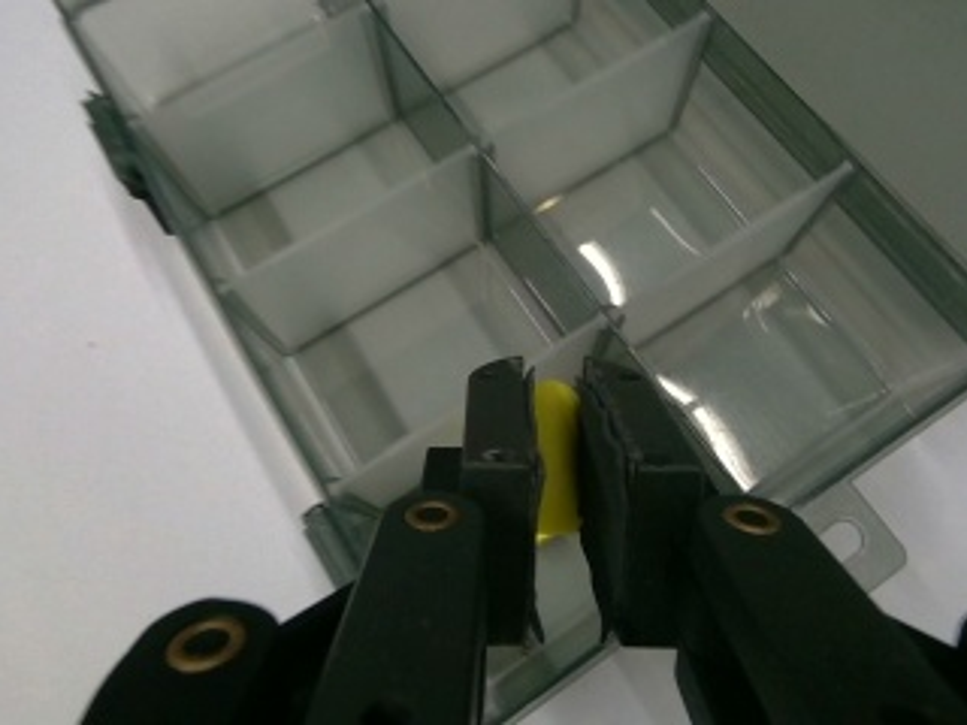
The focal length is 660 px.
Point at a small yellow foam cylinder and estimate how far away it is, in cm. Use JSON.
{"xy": [554, 397], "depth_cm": 9.6}
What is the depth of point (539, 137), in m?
0.15
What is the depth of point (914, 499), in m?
0.16
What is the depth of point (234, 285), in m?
0.13
